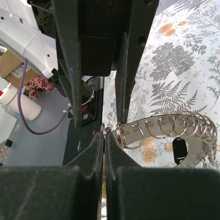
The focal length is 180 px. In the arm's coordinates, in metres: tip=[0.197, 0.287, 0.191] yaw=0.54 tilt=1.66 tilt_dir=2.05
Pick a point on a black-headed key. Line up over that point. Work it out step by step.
Black-headed key: at (179, 147)
Spot straight below the gripper: (181, 200)
Offset right in the picture ≈ 0.022 m
Offset up in the picture ≈ 0.075 m
Picture right, in the arm's axes = (cos(yaw), sin(yaw)) = (cos(0.54), sin(0.54)) = (0.858, 0.514)
Picture up, in the arm's axes = (-sin(yaw), cos(yaw)) = (-0.514, 0.858)
Move = offset right × picture right + offset up × picture up = 0.022 × (0.858, 0.514) + 0.075 × (-0.514, 0.858) = (-0.020, 0.076) m
New position = tip + move = (0.197, 0.287) + (-0.020, 0.076) = (0.177, 0.363) m
Length of the move = √((-0.020)² + 0.076²) = 0.079 m
Lined up to begin with (within 0.02 m)? 0.079 ≥ 0.02, so no
